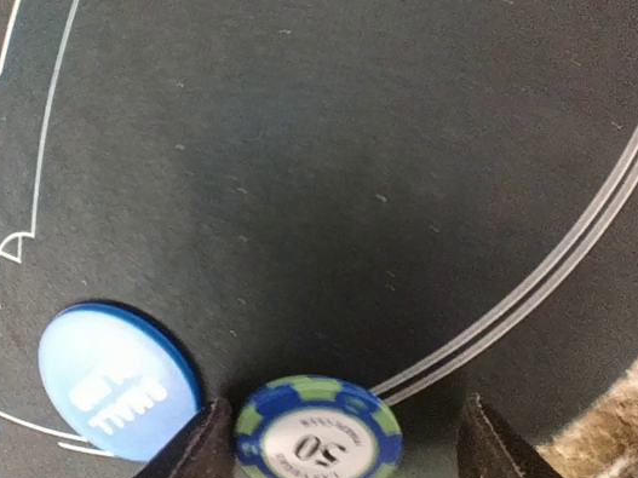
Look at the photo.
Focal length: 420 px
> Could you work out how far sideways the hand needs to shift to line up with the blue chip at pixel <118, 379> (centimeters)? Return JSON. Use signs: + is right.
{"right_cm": -6}
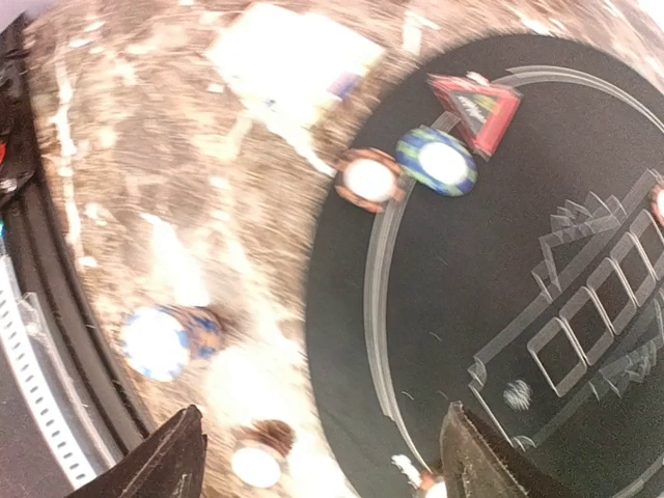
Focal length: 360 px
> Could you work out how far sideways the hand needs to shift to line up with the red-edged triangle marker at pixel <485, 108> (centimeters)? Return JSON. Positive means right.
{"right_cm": 12}
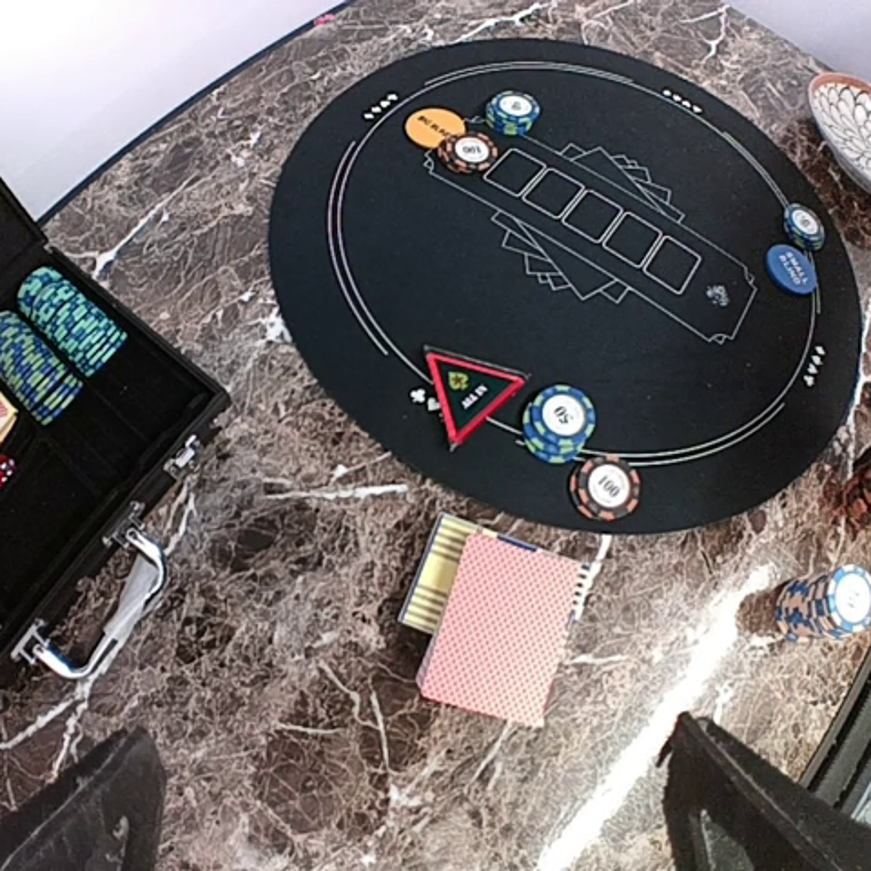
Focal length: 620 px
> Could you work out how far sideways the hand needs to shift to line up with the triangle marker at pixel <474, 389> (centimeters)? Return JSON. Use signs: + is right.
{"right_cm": 4}
